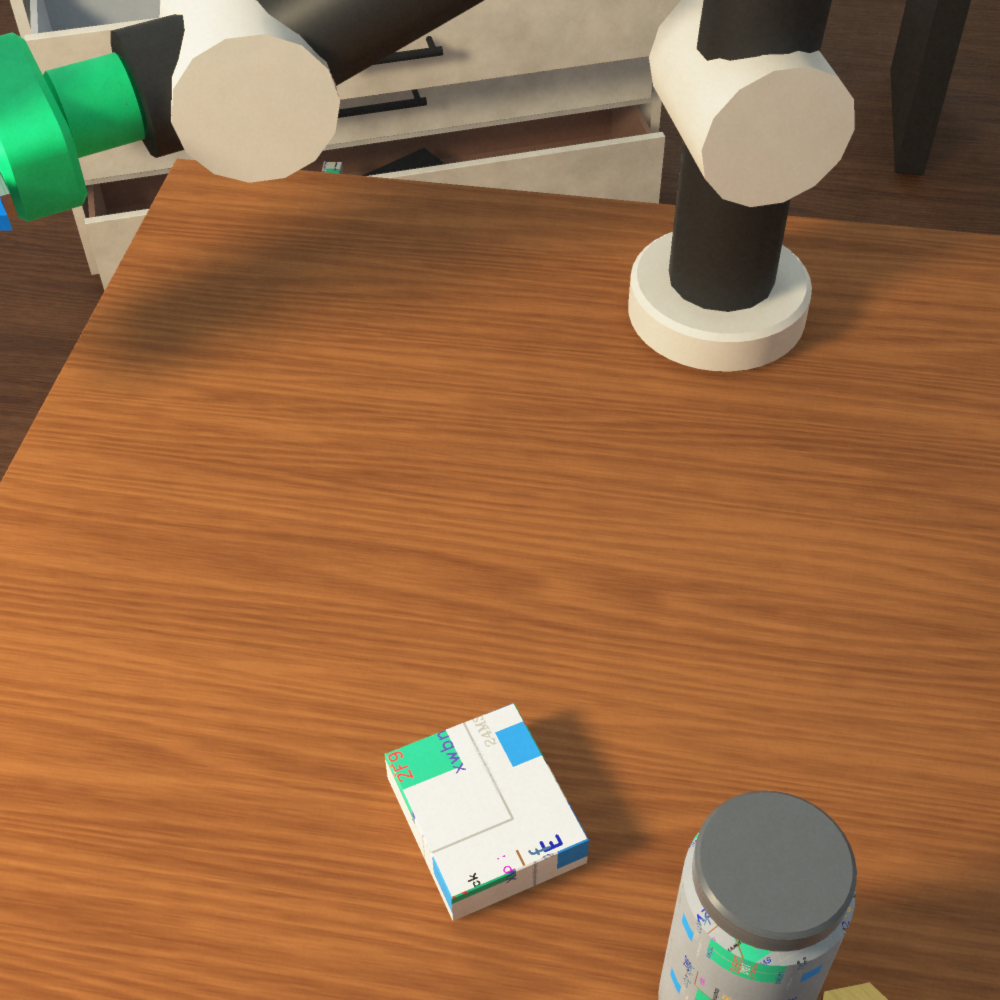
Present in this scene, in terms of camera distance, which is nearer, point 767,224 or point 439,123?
point 767,224

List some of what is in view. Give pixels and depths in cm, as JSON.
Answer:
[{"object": "jar", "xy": [760, 902], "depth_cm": 52.8}]

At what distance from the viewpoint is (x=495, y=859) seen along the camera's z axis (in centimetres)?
67.7

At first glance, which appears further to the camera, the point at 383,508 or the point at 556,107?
the point at 556,107

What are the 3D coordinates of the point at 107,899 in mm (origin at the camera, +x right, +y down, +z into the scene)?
(-199, 203, 693)

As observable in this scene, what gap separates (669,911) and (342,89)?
1.25 meters

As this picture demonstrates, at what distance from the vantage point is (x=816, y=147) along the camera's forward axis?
82.3 centimetres

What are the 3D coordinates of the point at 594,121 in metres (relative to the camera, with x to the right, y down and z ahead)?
(0.147, -0.587, 2.118)

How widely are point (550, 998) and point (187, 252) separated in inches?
24.66

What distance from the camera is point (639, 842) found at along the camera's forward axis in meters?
0.71

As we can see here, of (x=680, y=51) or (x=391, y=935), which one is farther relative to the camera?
(x=680, y=51)

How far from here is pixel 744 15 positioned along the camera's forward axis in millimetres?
773

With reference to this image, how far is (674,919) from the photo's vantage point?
0.59 m

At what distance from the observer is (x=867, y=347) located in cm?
95.9

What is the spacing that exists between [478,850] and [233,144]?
42.4cm

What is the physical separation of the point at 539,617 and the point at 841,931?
1.006 feet

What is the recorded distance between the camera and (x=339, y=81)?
800mm

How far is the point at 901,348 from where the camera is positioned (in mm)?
958
